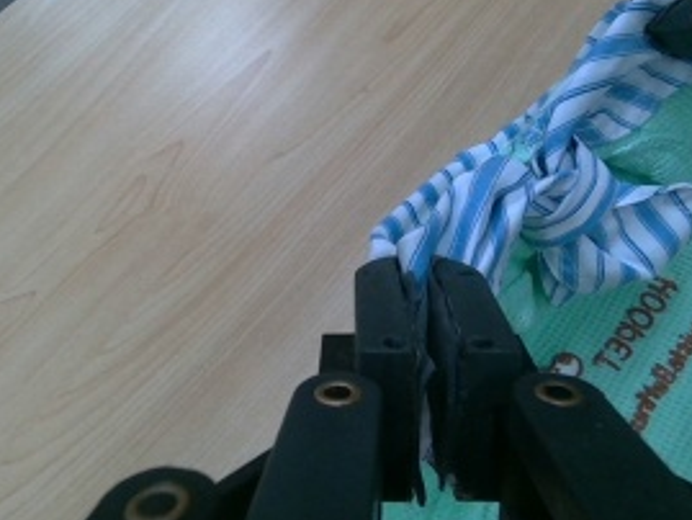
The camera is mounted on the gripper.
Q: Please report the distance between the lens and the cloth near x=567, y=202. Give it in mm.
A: approximately 123mm
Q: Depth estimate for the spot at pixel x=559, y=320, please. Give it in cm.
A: approximately 20.3cm
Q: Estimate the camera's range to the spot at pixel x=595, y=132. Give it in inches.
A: approximately 5.7in
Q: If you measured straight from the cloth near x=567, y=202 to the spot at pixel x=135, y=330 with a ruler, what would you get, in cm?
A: approximately 18.3cm
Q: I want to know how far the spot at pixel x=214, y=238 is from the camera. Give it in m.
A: approximately 0.252m
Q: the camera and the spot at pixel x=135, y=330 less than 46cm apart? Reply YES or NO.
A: YES
